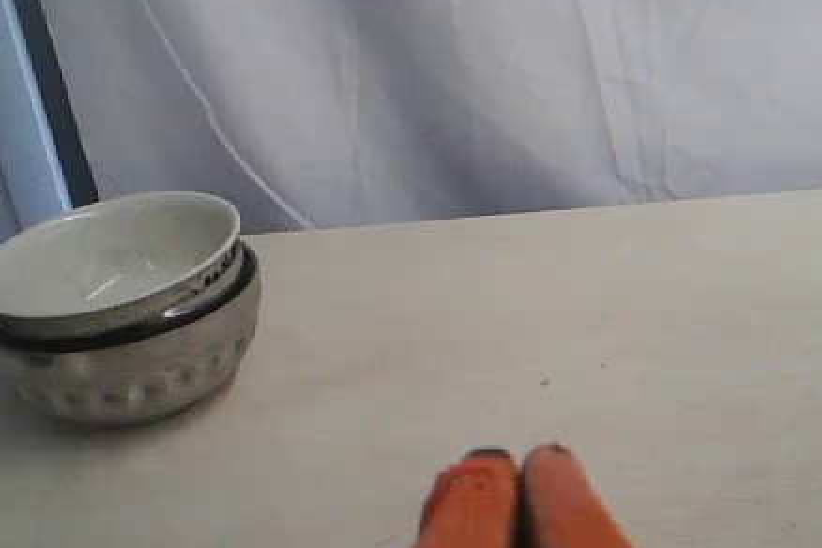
State whether the metal bowl at (119,368) appears left or right of the gripper.
left
